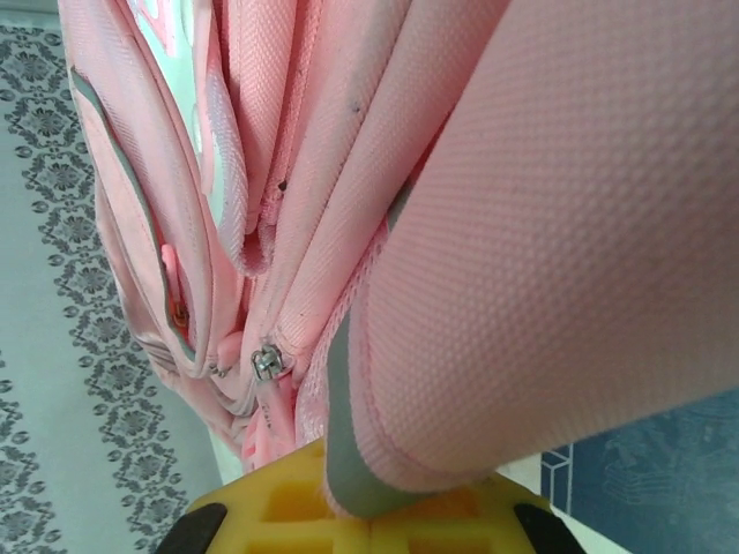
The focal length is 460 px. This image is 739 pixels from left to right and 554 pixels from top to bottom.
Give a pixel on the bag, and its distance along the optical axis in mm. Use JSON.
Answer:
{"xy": [346, 461], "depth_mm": 58}

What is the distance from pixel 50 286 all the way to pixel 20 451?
17.9cm

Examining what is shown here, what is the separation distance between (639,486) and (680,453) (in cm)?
1.6

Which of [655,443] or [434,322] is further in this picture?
[655,443]

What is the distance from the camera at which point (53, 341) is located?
497 millimetres

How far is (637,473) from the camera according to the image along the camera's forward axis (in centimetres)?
11.0

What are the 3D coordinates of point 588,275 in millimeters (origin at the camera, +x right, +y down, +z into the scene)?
(21, -1, 43)

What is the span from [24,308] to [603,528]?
566 mm

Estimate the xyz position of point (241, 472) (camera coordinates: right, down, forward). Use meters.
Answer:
(-0.133, 0.198, 0.470)

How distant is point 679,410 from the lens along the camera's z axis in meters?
0.098

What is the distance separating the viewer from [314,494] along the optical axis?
0.069 metres

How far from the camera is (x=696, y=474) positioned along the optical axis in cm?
9.9

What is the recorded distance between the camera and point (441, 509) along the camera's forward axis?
6.2 cm

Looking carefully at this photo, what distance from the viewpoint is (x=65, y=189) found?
50.0 centimetres

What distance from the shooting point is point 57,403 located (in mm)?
500

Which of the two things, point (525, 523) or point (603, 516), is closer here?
point (525, 523)

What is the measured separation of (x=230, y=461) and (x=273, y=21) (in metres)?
0.498

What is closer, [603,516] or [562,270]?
[562,270]
